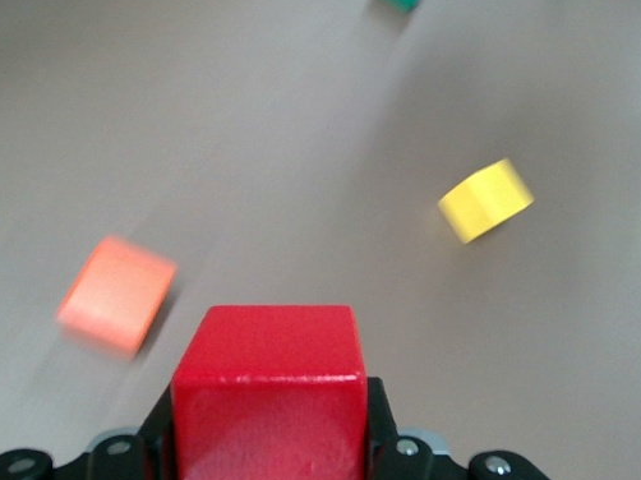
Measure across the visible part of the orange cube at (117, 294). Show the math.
True size ≈ 5.1 cm
Edge pixels: (80, 276), (155, 313)
Size in the image = √((155 - 80)² + (313 - 276)²) = 84 px
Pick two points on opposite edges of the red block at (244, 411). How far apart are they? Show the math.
True size ≈ 4.6 cm
Edge pixels: (174, 411), (365, 411)
Size in the image = 365 - 174 = 191 px
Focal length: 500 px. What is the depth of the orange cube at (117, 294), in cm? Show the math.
Depth = focal length × true size / size in the image = 500 × 5.1 / 84 = 30.4 cm
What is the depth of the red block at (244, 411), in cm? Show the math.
Depth = focal length × true size / size in the image = 500 × 4.6 / 191 = 12.0 cm
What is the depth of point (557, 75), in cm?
65.4
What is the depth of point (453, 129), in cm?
53.5
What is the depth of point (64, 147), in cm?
37.4
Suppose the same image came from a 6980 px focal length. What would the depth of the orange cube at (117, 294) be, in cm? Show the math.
Depth = focal length × true size / size in the image = 6980 × 5.1 / 84 = 423.8 cm
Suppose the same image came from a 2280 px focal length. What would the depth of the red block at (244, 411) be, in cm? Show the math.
Depth = focal length × true size / size in the image = 2280 × 4.6 / 191 = 54.9 cm
